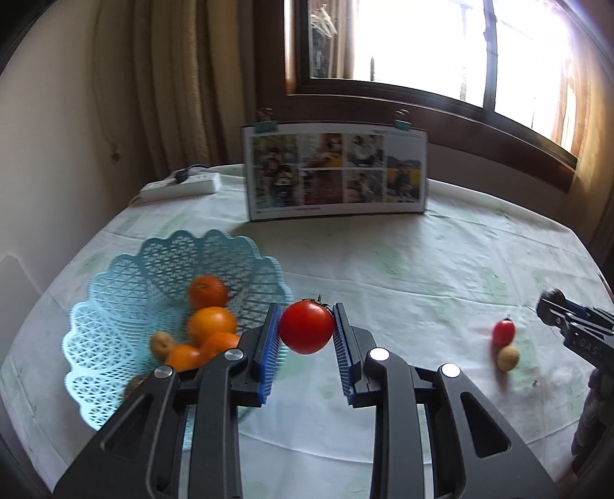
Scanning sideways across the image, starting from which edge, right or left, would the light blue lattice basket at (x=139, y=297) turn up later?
right
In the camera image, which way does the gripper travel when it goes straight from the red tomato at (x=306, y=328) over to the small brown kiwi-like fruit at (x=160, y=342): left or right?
left
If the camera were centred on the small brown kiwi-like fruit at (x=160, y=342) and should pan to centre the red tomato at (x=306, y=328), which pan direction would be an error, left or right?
left
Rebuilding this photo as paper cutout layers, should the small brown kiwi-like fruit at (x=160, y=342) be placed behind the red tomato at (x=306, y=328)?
yes
